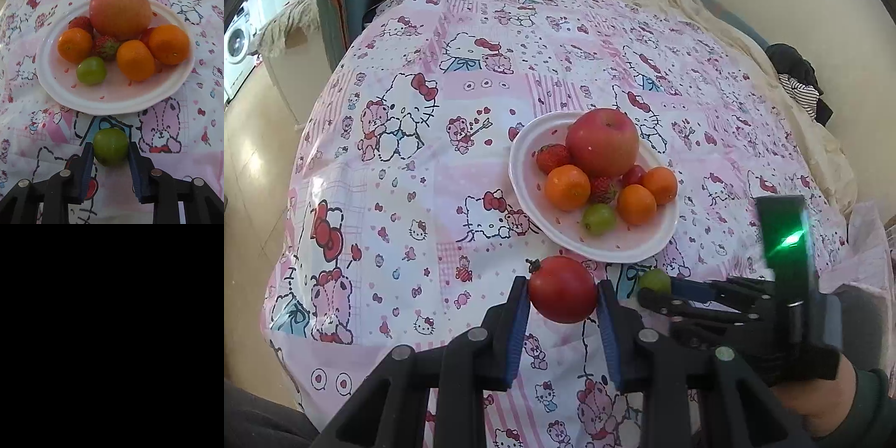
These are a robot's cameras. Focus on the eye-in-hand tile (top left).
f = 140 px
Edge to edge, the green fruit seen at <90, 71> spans 1.3 inches.
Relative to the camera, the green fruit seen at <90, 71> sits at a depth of 5.6 inches.
